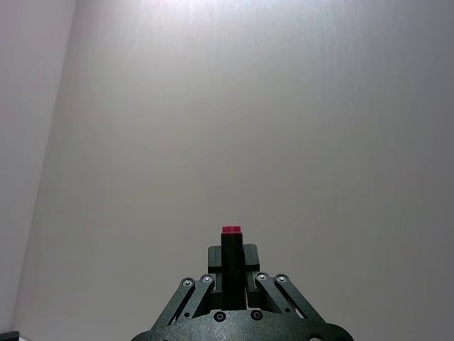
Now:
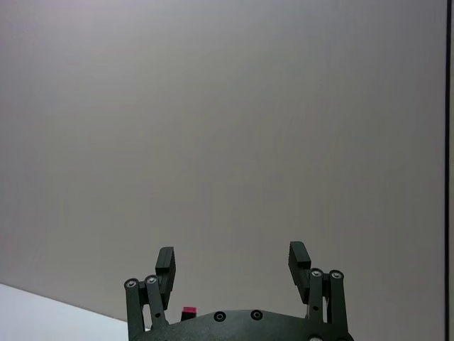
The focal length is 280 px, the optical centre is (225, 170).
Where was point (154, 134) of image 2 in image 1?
[203, 199]
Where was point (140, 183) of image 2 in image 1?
[185, 247]
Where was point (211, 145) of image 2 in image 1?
[261, 214]
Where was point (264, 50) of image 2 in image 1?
[317, 125]
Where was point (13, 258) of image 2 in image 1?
[47, 314]
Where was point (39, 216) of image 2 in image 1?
[80, 271]
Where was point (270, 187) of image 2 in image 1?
[324, 262]
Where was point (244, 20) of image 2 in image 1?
[297, 98]
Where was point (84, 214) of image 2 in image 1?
[124, 274]
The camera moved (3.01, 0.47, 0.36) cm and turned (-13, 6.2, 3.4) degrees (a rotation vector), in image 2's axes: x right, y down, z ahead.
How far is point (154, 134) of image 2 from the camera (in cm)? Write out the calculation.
Same point in image 1: (203, 199)
Lens distortion: small
Corrected for the turn = (203, 199) rotated by (13, -6.2, -3.4) degrees = (172, 137)
Shift in x = 172 - 154 = 18 px
Pixels from centre = 172 - 225 = -53 px
Depth = (focal length * move right - pixels from centre * move ahead) / shift = (280 * 3.01 - (-53) * 0.36) / 18 = (842.8 - (-19.08)) / 18 = 861.88 / 18 = 47.9 cm
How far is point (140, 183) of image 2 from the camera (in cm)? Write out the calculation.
Same point in image 1: (185, 247)
Lens distortion: small
Corrected for the turn = (185, 247) rotated by (13, -6.2, -3.4) degrees = (158, 186)
Shift in x = 158 - 140 = 18 px
Pixels from centre = 158 - 225 = -67 px
Depth = (focal length * move right - pixels from centre * move ahead) / shift = (280 * 3.01 - (-67) * 0.36) / 18 = (842.8 - (-24.12)) / 18 = 866.92 / 18 = 48.2 cm
